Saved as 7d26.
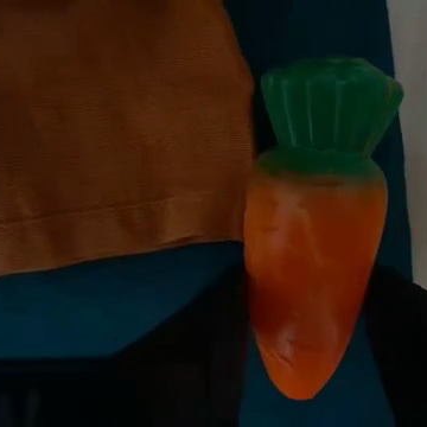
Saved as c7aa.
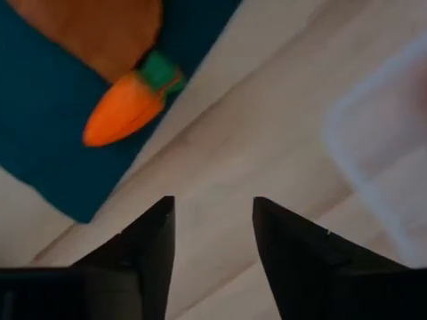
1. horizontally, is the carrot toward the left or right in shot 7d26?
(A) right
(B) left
A
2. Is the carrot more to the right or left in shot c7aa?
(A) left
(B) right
A
